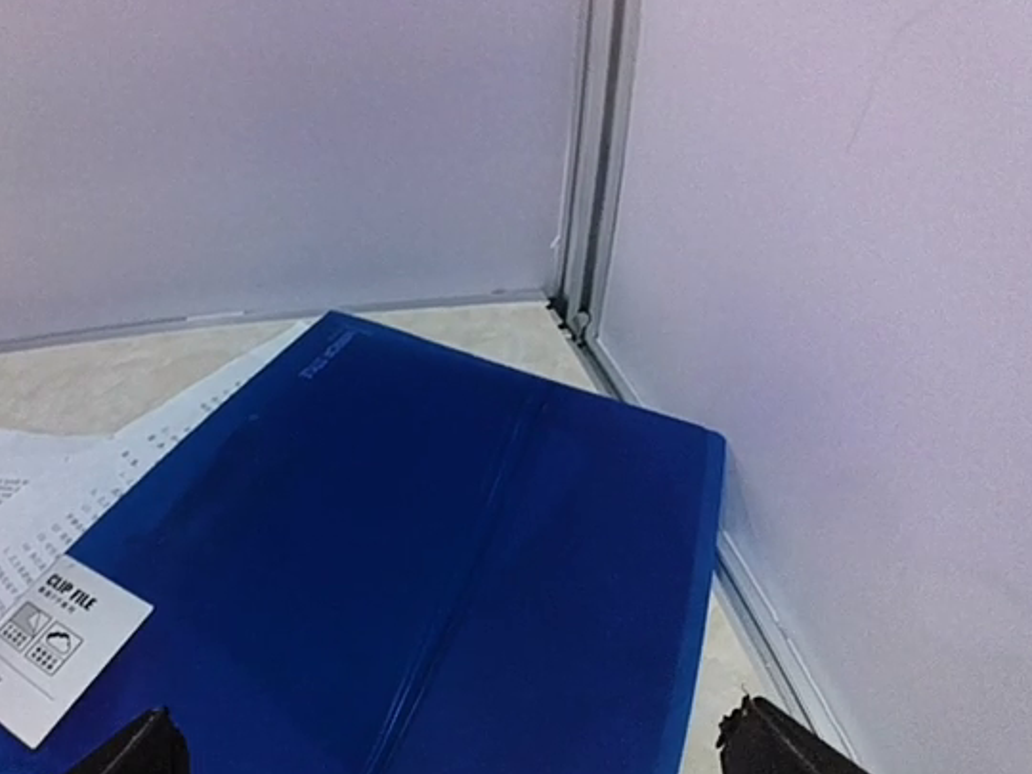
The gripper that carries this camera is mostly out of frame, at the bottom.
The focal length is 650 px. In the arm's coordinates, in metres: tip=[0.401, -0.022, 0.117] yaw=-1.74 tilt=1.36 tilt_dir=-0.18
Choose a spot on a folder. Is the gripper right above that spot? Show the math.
Folder: at (425, 560)
Where the gripper would land: below the image
Offset right in the image ≈ -0.008 m
Offset up in the image ≈ 0.124 m
Image right, in the arm's axes = (cos(yaw), sin(yaw)) = (cos(-1.74), sin(-1.74)) = (-0.168, -0.986)
Image up, in the arm's axes = (-sin(yaw), cos(yaw)) = (0.986, -0.168)
Move = offset right * image right + offset up * image up = -0.008 * (-0.168, -0.986) + 0.124 * (0.986, -0.168) = (0.124, -0.013) m
New position = tip + move = (0.401, -0.022) + (0.124, -0.013) = (0.525, -0.035) m
Distance to move = sqrt(0.124^2 + (-0.013)^2) = 0.125 m
Lined up (within 0.02 m)? 0.125 >= 0.02, so no
